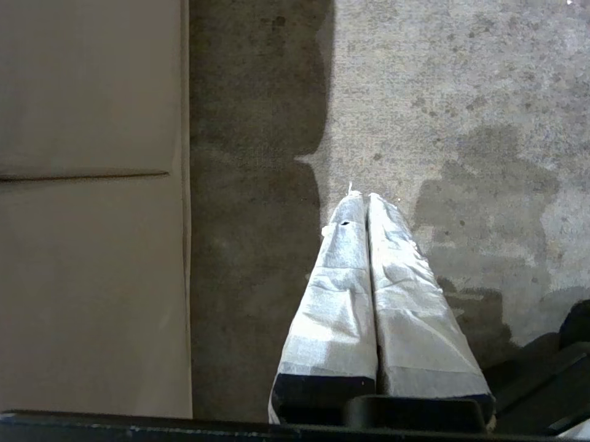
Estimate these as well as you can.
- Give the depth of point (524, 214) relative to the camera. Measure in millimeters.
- 493 mm
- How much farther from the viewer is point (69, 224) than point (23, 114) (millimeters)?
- 40 mm
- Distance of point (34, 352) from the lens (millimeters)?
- 189 mm
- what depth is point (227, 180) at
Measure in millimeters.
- 532 mm
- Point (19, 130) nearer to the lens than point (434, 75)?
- yes
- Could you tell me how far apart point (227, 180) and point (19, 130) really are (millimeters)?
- 356 mm
